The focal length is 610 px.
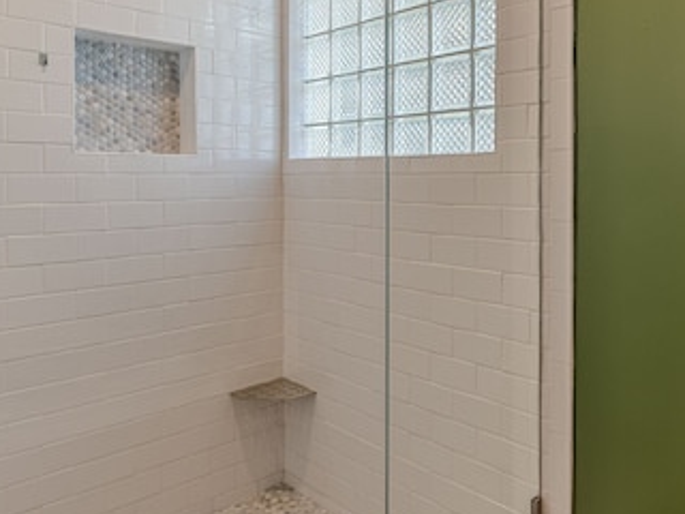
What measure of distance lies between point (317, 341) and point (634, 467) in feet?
3.80

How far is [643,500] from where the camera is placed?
4.17 feet

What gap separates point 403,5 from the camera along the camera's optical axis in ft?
5.85

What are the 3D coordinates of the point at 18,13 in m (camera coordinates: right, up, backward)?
(-0.86, 0.66, -1.69)

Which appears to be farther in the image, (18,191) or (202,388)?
(202,388)

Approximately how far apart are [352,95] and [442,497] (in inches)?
50.1

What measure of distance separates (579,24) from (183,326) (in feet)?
5.03

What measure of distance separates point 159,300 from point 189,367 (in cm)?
25

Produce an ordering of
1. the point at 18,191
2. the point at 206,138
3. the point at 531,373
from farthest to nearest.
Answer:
the point at 206,138 > the point at 18,191 > the point at 531,373

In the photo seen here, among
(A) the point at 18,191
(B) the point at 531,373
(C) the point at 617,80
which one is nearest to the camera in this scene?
(C) the point at 617,80

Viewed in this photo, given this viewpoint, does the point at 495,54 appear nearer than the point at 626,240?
No

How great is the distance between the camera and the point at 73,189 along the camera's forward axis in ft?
6.08

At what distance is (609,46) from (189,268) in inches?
58.3

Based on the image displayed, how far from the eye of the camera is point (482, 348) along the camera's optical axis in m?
1.60

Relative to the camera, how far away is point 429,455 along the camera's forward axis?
1773mm

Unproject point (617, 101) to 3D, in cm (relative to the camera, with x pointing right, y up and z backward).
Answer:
(59, 33, -120)

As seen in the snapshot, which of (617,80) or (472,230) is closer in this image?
(617,80)

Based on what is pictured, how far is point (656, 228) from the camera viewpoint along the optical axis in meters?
1.17

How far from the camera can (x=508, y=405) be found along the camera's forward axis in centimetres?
155

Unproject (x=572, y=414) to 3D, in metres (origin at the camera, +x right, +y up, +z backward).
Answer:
(0.53, -0.36, -1.40)

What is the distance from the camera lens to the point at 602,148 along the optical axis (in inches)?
49.0

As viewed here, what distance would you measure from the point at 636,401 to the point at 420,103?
0.98m

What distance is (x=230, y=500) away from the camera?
88.0 inches
